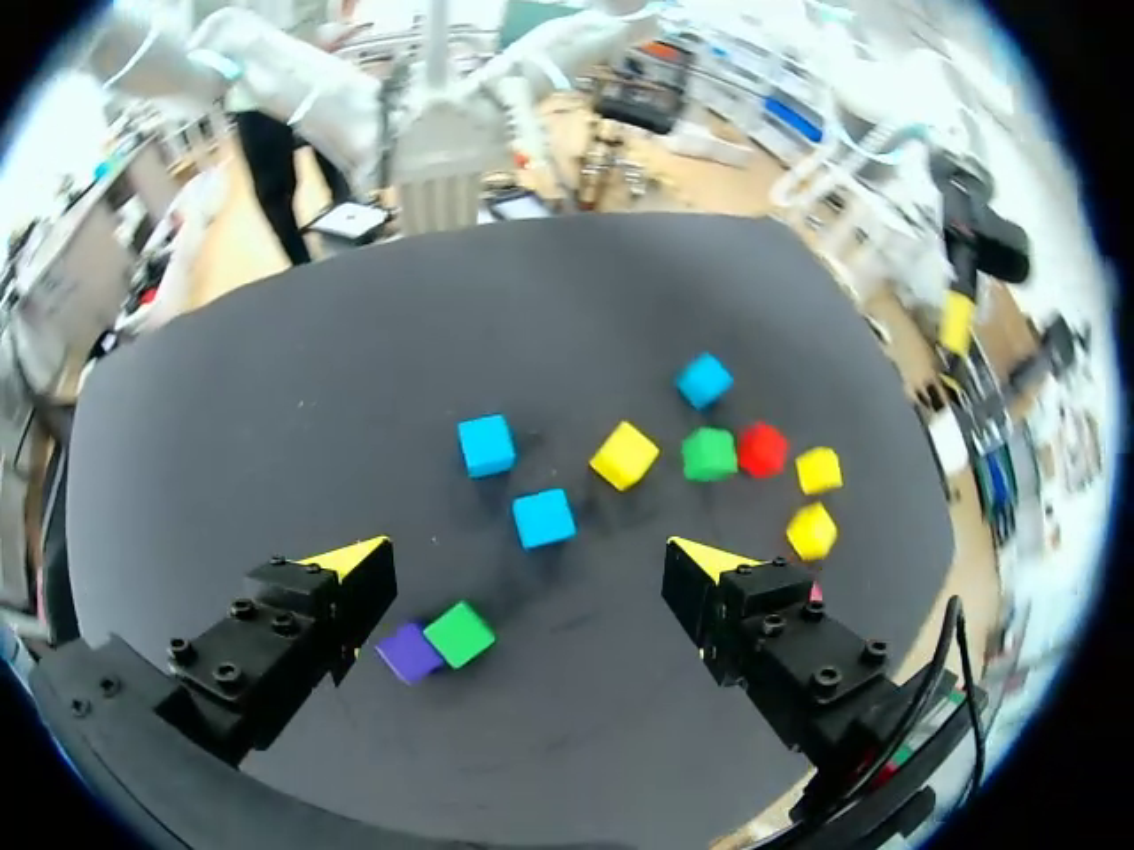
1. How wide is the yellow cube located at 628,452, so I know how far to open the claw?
Around 35mm across.
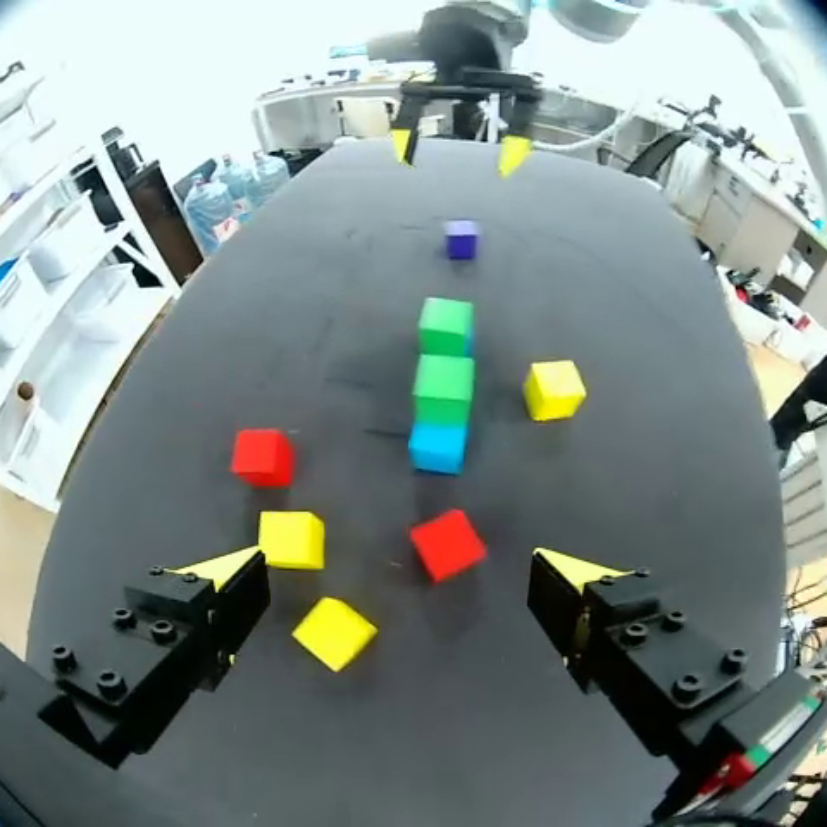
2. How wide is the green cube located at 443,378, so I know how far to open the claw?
Around 33mm across.
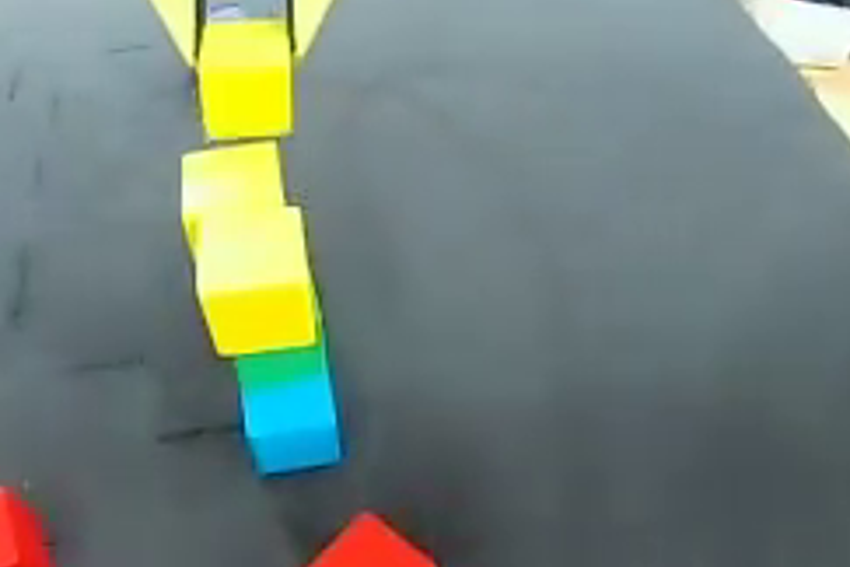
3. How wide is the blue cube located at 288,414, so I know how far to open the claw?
Around 31mm across.
